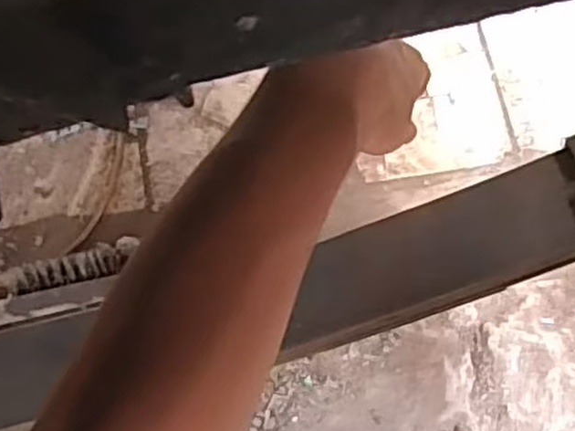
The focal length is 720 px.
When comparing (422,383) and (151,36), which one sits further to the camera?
(422,383)

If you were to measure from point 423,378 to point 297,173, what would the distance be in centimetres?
45.0

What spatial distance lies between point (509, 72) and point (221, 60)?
2.414ft

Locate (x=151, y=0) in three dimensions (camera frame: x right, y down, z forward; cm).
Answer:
(-2.9, -4.6, 17.0)

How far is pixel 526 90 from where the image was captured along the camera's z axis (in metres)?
0.855

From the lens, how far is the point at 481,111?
0.841 m

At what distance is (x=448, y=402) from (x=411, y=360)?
0.177 feet

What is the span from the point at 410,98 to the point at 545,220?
0.457ft

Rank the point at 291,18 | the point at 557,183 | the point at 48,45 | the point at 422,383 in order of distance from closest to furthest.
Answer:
the point at 48,45 < the point at 291,18 < the point at 557,183 < the point at 422,383

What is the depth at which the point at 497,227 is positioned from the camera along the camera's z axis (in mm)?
466

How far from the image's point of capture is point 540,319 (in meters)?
0.704

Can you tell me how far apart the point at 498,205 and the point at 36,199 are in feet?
1.689

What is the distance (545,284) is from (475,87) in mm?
255

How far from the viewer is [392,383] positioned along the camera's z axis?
2.230 ft

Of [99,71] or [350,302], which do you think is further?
[350,302]

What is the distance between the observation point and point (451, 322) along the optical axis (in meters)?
0.700

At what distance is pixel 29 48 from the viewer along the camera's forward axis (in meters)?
0.161

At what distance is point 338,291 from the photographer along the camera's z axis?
0.481 meters

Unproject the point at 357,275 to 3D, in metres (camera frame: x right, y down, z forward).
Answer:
(0.047, 0.040, 0.482)

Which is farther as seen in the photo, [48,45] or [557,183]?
[557,183]

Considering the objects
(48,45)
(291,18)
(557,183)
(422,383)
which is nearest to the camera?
(48,45)

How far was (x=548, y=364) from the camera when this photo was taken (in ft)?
2.244

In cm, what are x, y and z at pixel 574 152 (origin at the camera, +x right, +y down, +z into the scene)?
(18.5, -4.0, 46.4)
